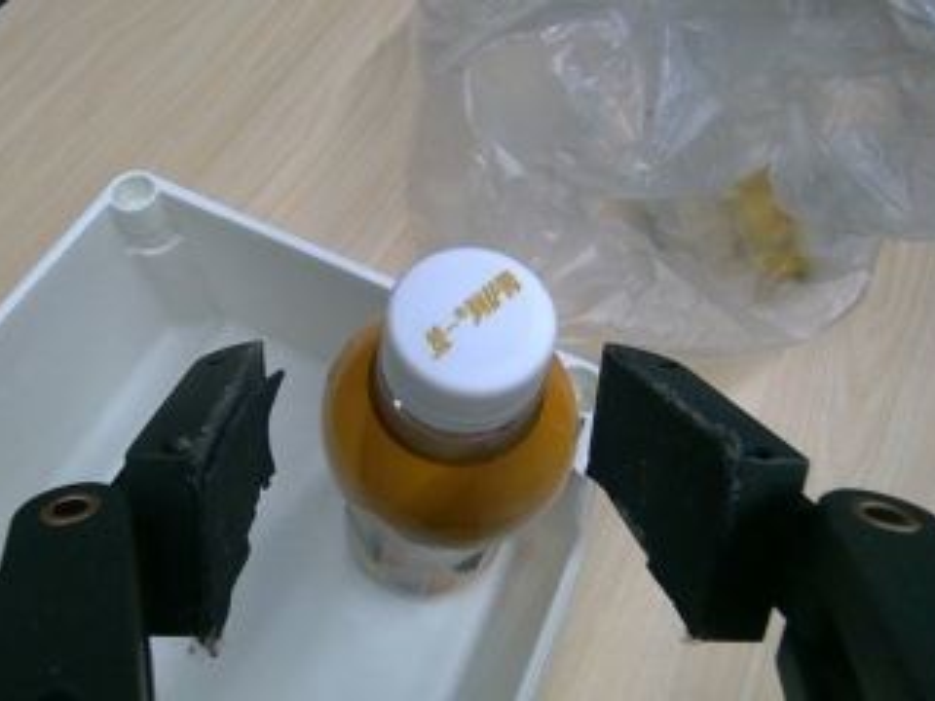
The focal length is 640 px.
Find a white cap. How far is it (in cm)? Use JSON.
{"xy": [468, 340], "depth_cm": 10.5}
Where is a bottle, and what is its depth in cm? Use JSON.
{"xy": [448, 404], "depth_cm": 10.6}
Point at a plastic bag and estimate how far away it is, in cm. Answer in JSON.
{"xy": [688, 150], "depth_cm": 21.4}
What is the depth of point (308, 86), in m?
0.368
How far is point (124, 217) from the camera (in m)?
0.234
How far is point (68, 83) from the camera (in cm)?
37.4
